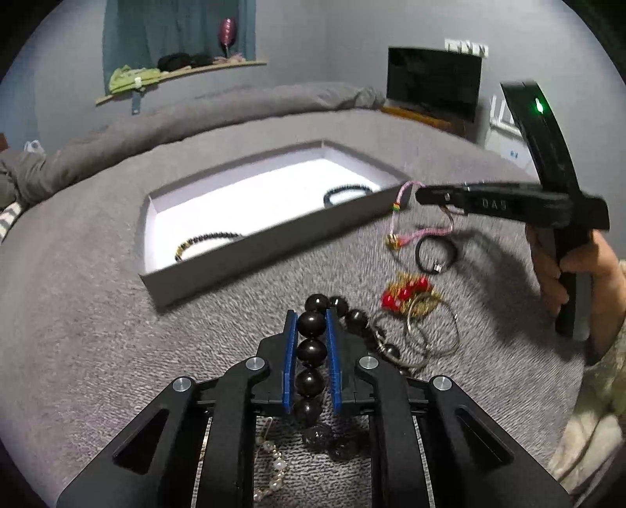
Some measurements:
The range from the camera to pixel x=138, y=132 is 20.7 inches.
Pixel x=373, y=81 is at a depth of 65.9 inches.
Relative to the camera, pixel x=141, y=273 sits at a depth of 6.0 inches.
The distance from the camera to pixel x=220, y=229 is 9.7 inches.
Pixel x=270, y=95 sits 27.7 inches from the camera.
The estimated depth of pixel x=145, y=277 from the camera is 5.8 inches.
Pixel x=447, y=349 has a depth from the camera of 5.3 inches.
